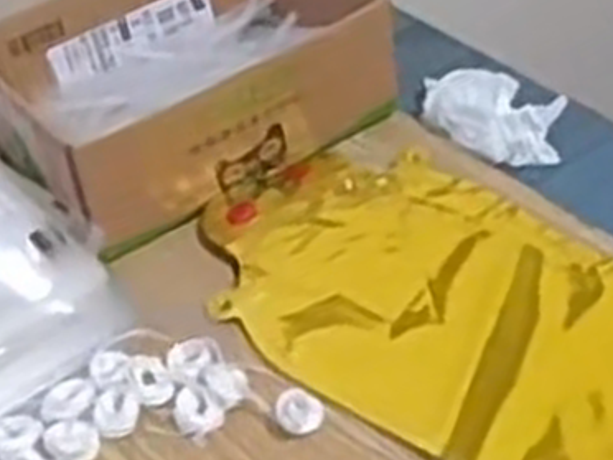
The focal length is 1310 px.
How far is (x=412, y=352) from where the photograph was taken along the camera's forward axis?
56.0cm

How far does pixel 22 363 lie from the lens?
1.845ft

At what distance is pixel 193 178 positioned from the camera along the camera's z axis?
62.5cm

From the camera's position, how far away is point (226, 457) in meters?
0.531

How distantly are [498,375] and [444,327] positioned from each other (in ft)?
0.116

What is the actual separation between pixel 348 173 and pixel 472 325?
114mm

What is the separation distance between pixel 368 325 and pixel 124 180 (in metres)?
0.132

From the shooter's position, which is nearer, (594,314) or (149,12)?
(594,314)

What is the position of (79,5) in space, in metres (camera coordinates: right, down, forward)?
(-0.121, -0.119, 0.689)

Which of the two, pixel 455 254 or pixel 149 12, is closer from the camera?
pixel 455 254

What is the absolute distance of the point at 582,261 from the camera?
23.33 inches

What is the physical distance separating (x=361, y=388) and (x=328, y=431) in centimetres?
2.6

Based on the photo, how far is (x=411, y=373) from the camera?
0.553m

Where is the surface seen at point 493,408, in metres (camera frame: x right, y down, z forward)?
(0.074, 0.071, 0.532)

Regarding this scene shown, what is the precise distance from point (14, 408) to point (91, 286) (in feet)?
0.223

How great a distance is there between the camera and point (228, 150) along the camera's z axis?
630mm

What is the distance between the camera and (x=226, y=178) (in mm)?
636

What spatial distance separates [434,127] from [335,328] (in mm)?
151

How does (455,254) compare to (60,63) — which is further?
(60,63)

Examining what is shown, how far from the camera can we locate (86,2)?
27.20 inches

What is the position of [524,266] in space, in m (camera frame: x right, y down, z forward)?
(0.097, 0.016, 0.590)
